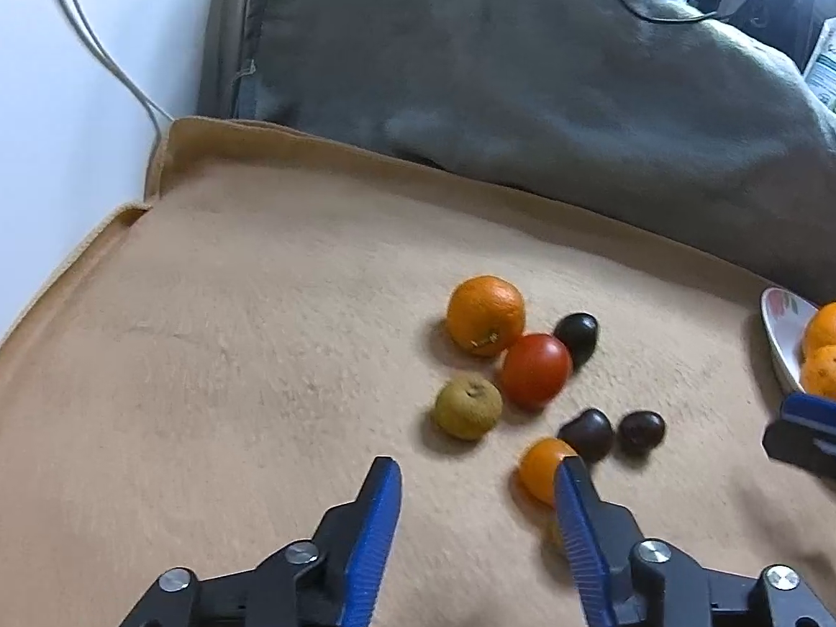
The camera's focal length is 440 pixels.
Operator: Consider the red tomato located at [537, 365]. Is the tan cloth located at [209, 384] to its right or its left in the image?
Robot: left
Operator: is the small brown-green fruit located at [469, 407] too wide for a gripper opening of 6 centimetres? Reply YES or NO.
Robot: NO
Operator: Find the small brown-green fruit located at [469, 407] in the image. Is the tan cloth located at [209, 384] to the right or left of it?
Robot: left
